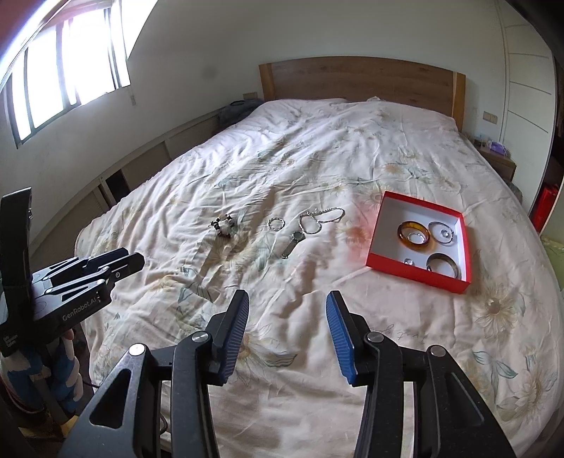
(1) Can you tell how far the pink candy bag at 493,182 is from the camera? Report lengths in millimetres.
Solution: no pink candy bag visible
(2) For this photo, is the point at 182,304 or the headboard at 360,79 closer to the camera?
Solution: the point at 182,304
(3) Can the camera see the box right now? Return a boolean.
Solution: true
